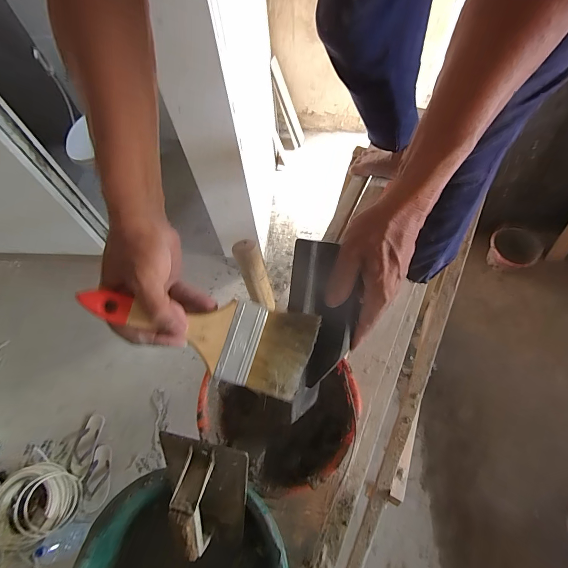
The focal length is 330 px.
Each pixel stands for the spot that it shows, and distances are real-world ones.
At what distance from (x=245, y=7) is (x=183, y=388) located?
1.997 metres

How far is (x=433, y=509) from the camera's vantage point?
132.6cm

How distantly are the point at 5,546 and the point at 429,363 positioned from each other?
5.072 feet

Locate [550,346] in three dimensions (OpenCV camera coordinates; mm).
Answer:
(1357, 319, 1656)

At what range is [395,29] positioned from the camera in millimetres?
559

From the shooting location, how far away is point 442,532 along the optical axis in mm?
1286

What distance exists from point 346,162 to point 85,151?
1.758 meters

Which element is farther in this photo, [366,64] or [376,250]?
[366,64]

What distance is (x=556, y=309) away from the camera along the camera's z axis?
172.4cm

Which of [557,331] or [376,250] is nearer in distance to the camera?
[376,250]

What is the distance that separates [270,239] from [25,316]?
4.349 ft

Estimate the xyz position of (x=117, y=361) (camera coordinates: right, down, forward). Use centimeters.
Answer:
(-77.8, 36.5, 154.7)

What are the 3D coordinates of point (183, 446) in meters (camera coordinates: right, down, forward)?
(-0.120, 0.193, 0.393)

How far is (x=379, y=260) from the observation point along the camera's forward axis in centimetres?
28.4

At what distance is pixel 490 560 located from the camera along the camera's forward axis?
1.231 metres

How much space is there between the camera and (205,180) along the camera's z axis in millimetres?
1152

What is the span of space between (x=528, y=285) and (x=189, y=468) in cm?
204.5

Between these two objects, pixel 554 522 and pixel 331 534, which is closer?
pixel 331 534

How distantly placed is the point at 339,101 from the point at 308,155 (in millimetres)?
424

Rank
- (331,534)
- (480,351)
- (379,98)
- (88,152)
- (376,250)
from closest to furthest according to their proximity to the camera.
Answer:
(376,250), (331,534), (379,98), (480,351), (88,152)

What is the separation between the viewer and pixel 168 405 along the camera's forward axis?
147.7 centimetres

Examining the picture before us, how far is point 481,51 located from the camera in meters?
0.248

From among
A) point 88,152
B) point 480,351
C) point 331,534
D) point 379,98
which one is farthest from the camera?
point 88,152
